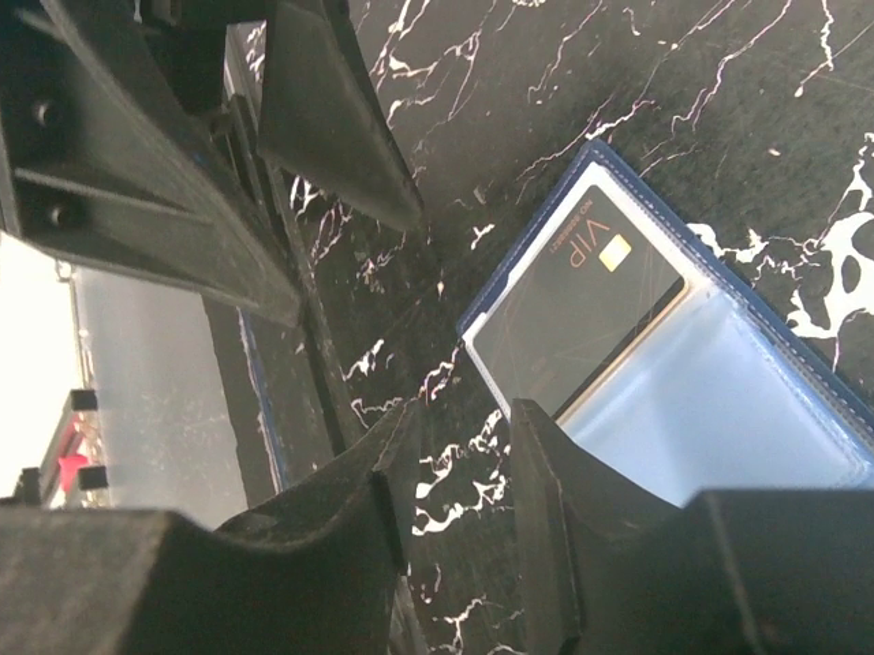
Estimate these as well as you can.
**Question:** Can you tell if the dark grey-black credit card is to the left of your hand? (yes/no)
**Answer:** No.

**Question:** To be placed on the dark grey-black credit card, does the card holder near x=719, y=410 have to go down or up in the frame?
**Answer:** up

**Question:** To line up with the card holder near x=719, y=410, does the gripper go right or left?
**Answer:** right

